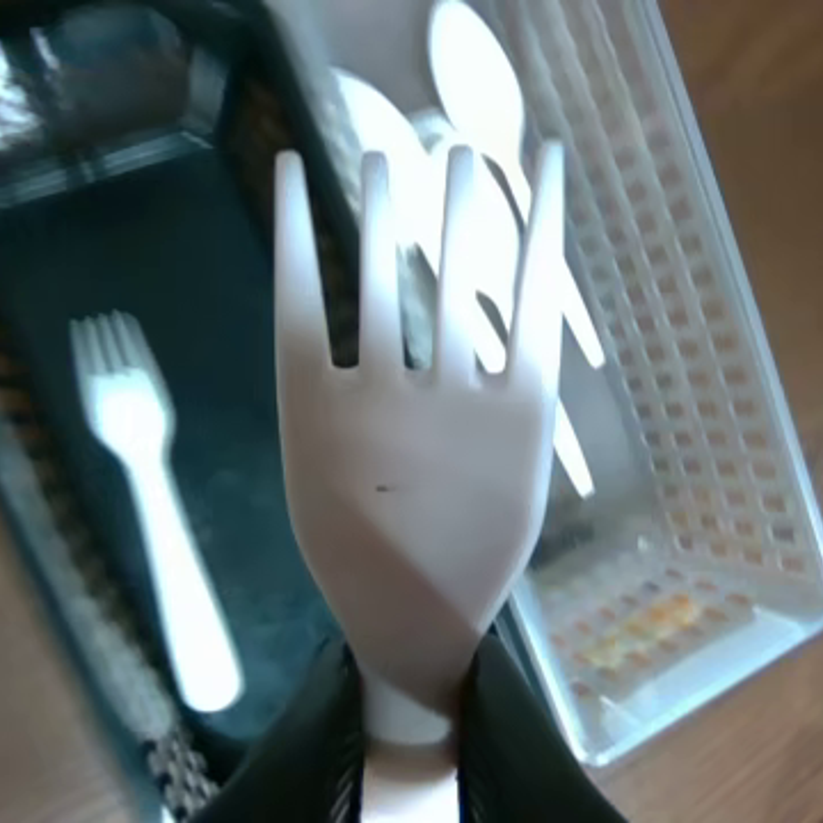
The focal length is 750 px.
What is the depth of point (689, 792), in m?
0.37
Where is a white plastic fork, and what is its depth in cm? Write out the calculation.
Position in the image: (124, 389)
Edges: (98, 319), (227, 707)
Size in pixels = √((227 - 98)² + (707 - 319)²) = 409 px
Actual size ≈ 16.1 cm
Distance from the camera = focal length · actual size / size in pixels = 750 · 16.1 / 409 = 29.5 cm
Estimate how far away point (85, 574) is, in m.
0.25
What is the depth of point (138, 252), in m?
0.29
